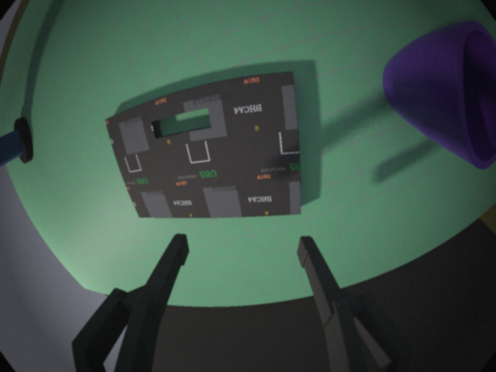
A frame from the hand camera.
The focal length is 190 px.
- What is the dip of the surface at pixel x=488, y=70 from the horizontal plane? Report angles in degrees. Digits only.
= 88
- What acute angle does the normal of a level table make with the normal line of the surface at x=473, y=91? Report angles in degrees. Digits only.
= 84
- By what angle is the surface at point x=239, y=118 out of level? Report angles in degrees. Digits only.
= 0
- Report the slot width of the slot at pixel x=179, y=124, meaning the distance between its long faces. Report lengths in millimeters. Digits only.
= 14
